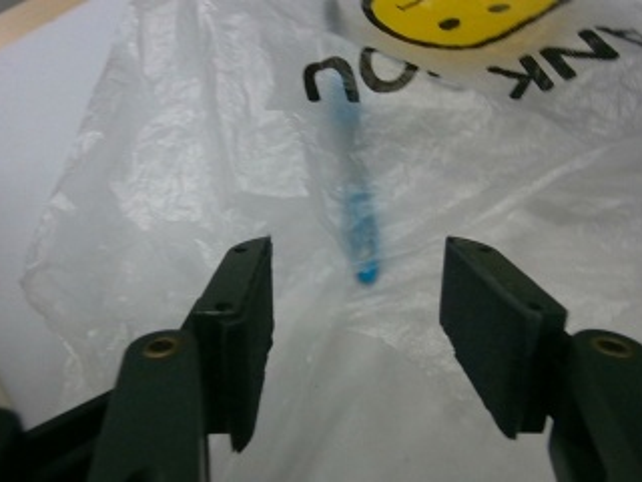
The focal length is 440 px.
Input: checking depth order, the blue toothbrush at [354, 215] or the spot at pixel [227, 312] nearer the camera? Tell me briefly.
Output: Pretty sure it's the spot at pixel [227, 312].
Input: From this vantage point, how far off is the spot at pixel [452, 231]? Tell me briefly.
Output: 184 mm or so.
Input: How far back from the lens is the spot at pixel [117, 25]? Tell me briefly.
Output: Somewhere near 297 mm.
